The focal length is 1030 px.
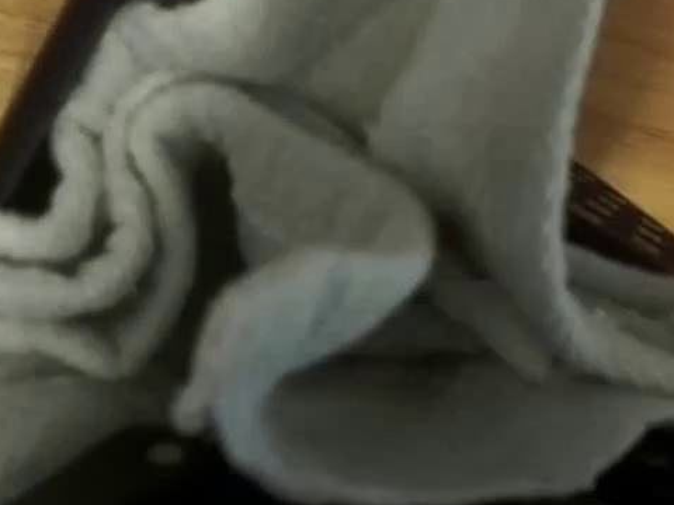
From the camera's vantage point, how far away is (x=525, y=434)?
0.400ft

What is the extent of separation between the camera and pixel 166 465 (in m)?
0.116

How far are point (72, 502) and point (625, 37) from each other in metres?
0.207

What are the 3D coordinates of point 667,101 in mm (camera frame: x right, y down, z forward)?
(82, -38, 279)

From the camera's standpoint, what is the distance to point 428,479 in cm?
11.1

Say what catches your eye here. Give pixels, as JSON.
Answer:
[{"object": "towel", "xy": [344, 204]}]

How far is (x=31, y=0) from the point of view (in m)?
0.246

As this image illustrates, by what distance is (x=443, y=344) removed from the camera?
14.2cm

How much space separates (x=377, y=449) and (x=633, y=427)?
2.8 centimetres

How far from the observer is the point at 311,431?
125 millimetres

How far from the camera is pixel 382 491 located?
0.352 ft

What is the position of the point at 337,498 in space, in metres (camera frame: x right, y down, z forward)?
(0.000, 0.025, 0.106)

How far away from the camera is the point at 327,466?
111mm
